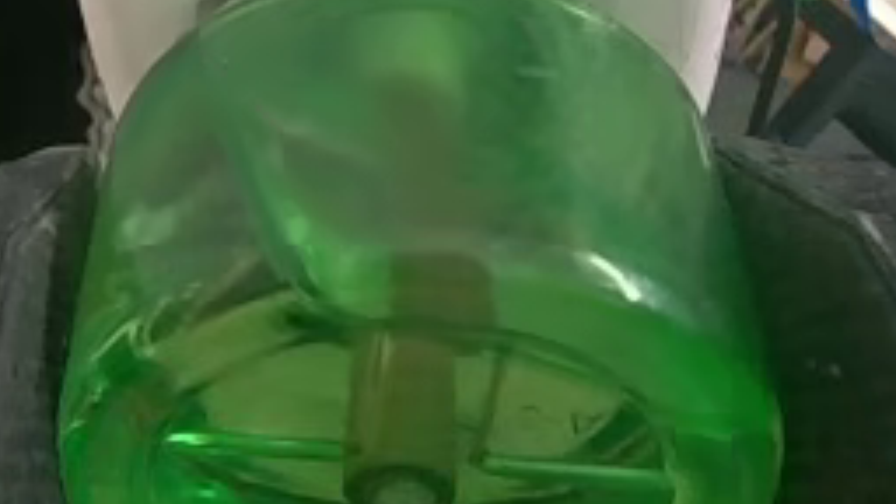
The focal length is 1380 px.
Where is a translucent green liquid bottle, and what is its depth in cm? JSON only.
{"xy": [418, 393], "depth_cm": 7.8}
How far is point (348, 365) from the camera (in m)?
0.077
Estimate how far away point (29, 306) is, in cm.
7.8
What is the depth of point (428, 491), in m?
0.083
